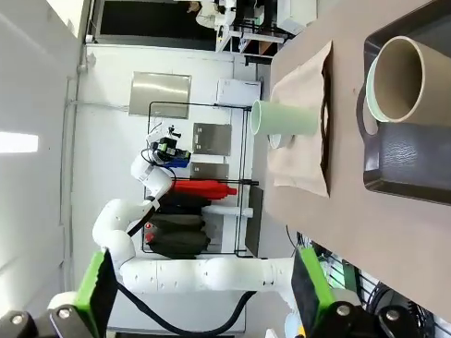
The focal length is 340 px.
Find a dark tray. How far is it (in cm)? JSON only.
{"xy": [435, 164], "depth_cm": 39.6}
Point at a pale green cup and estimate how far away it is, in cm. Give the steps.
Pixel: (273, 118)
Edge pixels: (284, 134), (285, 105)
Size in pixels = √((285 - 284)² + (134 - 105)²) = 29 px
Actual size ≈ 7.1 cm
Distance = focal length × actual size / size in pixels = 340 × 7.1 / 29 = 83.2 cm
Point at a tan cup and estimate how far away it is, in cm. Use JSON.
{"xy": [422, 87], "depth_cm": 24.5}
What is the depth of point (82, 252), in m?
4.191
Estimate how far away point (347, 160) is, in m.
0.668
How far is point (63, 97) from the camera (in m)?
3.716
